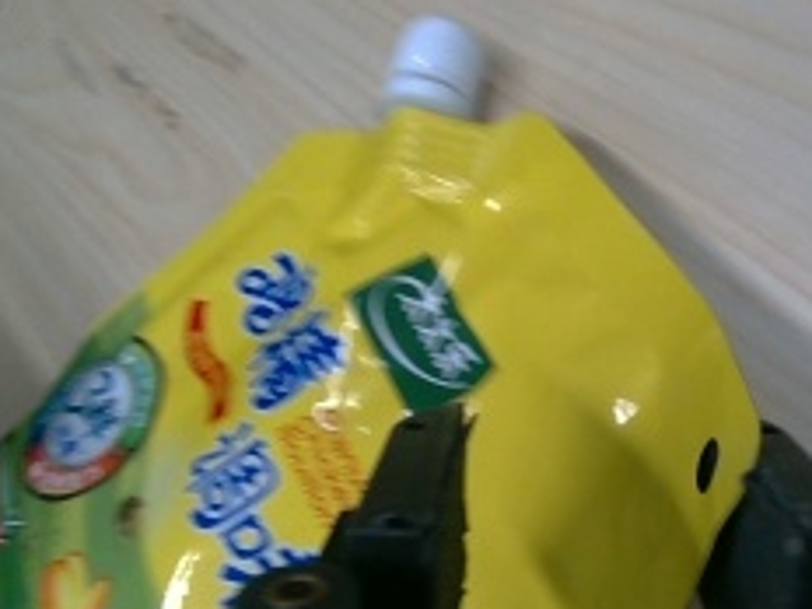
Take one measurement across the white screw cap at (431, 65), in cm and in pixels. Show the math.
Physical size ~ 2.0 cm
Edges: (393, 62), (483, 71)
Size in pixels = sqrt((483 - 393)**2 + (71 - 62)**2) = 90 px
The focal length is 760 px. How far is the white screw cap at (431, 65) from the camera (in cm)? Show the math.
Distance from the camera = focal length * physical size / size in pixels = 760 * 2.0 / 90 = 16.9 cm
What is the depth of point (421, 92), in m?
0.16
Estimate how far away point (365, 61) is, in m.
0.20
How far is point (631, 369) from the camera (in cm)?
11.3
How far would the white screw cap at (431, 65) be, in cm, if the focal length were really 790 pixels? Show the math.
Distance from the camera = focal length * physical size / size in pixels = 790 * 2.0 / 90 = 17.6 cm
